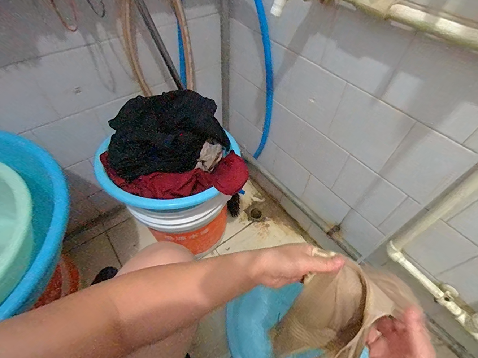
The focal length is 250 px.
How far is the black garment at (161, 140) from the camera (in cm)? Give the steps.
Opposite edges: (108, 155), (227, 136)
True size ≈ 29.9 cm
Size in pixels = √((227 − 108)² + (155 − 136)²) = 121 px
Depth = focal length × true size / size in pixels = 250 × 29.9 / 121 = 61.8 cm
